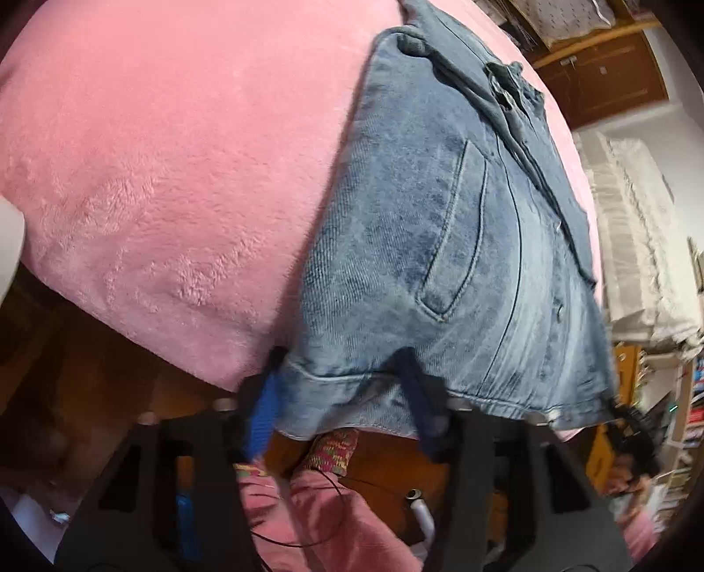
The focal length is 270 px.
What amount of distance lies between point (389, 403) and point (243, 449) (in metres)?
0.074

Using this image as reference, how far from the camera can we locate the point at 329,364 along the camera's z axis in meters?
0.105

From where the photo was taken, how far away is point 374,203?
4.67 inches

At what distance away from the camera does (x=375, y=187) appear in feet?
0.393

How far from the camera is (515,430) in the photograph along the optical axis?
6.8cm

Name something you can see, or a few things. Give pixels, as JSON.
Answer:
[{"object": "pink plush bed cover", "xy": [167, 175]}, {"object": "blue denim jacket", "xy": [440, 246]}]

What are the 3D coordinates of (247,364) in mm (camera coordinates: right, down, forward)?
(-46, 36, 115)

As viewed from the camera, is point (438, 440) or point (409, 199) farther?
point (409, 199)

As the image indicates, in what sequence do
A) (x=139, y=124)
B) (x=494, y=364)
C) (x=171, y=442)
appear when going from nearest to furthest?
(x=171, y=442), (x=139, y=124), (x=494, y=364)

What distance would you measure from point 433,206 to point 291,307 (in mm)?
85

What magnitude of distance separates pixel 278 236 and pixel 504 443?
0.117m

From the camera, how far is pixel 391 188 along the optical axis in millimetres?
122

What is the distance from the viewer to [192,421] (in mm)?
65

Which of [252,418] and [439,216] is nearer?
[252,418]

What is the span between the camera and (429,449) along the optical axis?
7.1cm

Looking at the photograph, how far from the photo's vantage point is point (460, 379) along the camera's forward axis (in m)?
0.140

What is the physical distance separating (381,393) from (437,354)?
3.7 cm

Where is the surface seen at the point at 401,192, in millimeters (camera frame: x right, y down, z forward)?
(26, -45, 123)
